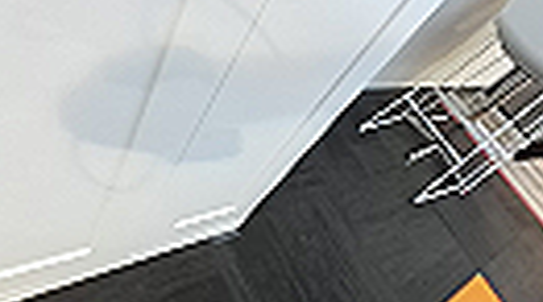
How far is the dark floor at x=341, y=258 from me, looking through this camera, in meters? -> 1.431
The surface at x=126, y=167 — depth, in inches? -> 24.7
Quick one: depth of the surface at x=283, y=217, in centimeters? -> 142.2
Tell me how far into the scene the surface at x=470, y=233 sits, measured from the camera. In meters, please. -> 1.983
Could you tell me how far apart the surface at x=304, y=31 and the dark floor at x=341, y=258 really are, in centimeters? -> 107.2
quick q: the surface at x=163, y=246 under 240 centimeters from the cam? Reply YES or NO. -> YES
